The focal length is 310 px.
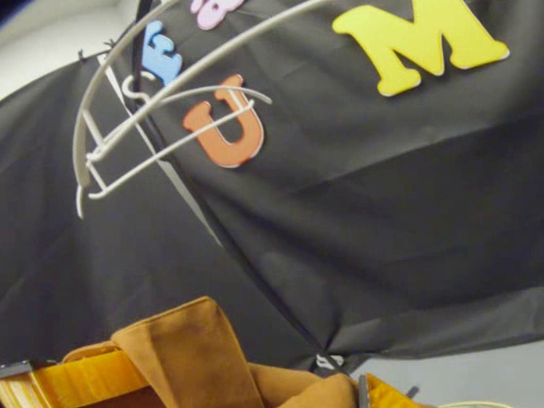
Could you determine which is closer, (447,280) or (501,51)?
(501,51)

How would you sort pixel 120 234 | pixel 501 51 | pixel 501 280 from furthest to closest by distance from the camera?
pixel 120 234 → pixel 501 280 → pixel 501 51

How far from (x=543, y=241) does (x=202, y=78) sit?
3.886 feet

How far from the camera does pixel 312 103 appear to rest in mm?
764

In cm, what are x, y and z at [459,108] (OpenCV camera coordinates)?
(40.7, -27.8, 57.8)

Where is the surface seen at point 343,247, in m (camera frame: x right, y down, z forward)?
(0.216, 0.151, 0.894)

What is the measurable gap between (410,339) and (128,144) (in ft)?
4.118

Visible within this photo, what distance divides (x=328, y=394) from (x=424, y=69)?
0.732 metres

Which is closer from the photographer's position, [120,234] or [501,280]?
[501,280]

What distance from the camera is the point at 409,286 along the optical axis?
87.6 cm

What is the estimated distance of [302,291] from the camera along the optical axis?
0.976m

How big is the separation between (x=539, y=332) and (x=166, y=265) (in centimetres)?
139.5

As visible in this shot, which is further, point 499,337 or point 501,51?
point 499,337

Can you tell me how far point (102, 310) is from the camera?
1.048 m

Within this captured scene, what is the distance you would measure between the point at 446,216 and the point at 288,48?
67.7cm

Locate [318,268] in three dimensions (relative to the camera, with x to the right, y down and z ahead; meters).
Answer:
(0.153, 0.242, 0.973)

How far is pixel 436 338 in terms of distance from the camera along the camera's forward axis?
3.007ft

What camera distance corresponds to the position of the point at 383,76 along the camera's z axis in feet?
2.087

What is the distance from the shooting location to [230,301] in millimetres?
957

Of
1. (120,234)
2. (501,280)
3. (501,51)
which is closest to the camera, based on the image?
(501,51)

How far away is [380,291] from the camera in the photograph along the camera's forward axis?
932 mm

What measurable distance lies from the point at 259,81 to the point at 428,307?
39.41 inches

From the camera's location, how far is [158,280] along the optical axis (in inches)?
38.04
